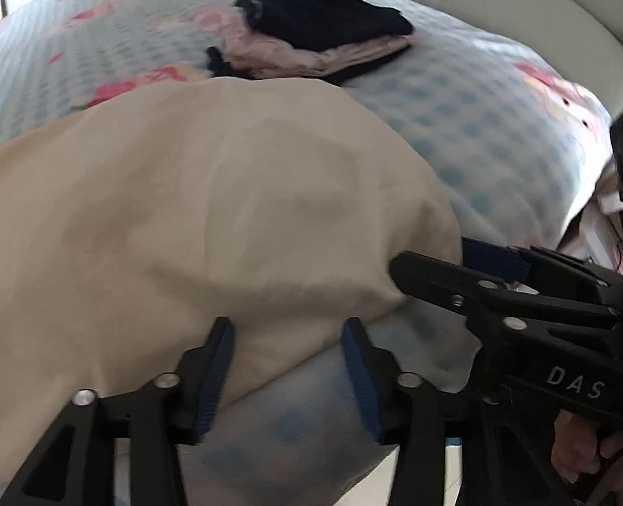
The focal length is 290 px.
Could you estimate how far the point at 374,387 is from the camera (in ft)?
0.257

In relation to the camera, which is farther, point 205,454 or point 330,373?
point 330,373

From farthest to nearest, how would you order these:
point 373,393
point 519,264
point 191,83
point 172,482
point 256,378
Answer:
1. point 191,83
2. point 519,264
3. point 256,378
4. point 373,393
5. point 172,482

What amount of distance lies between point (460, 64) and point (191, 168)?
1.036 feet

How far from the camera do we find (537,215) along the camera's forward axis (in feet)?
0.636

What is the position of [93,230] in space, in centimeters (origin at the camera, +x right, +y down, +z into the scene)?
(-9.7, -1.0, 10.5)

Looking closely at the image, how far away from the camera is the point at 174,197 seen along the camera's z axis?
5.09 inches

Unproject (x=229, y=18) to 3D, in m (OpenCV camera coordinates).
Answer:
(-0.075, -0.231, 0.211)

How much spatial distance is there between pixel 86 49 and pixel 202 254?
419mm

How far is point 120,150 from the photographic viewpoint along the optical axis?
0.128m

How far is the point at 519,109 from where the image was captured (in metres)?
0.224

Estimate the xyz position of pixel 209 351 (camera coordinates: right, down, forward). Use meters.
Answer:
(-0.033, 0.033, 0.089)

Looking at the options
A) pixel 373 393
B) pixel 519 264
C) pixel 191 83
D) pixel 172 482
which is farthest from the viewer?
pixel 191 83

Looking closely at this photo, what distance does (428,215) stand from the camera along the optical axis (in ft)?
0.486

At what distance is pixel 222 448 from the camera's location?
92mm

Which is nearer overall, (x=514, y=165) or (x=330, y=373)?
(x=330, y=373)

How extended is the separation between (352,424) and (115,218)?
14.1cm

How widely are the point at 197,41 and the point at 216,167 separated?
28.0 cm

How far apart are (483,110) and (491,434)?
278mm

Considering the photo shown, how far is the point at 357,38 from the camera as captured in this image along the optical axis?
23.7 centimetres

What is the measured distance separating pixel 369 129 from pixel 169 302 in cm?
14.9

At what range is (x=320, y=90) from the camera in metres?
0.190

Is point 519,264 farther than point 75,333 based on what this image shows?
Yes
